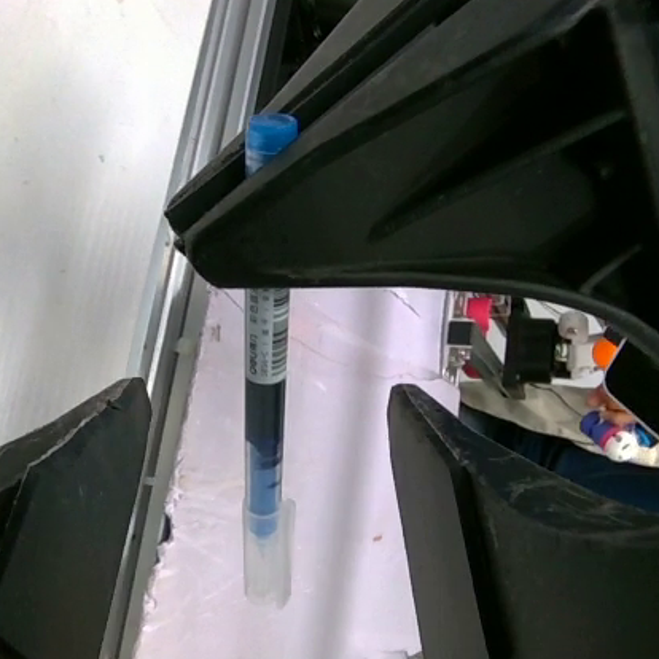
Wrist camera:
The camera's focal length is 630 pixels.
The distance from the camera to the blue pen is 11.1 centimetres.
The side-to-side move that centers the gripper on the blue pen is 0.3 centimetres right.
